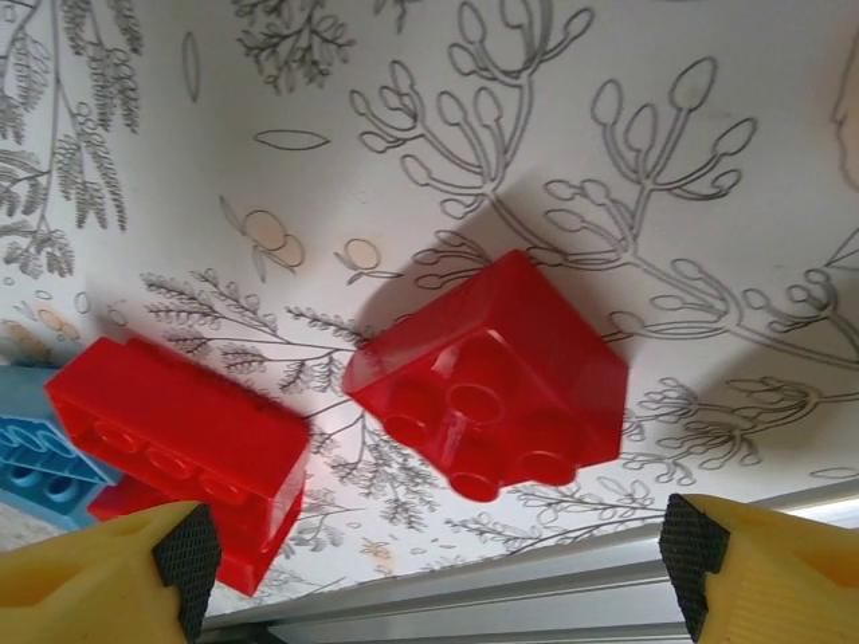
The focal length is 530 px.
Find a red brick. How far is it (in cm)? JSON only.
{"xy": [490, 383], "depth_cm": 7.4}
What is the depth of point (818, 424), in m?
0.086
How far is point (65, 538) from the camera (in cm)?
7.5
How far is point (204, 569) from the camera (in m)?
0.089
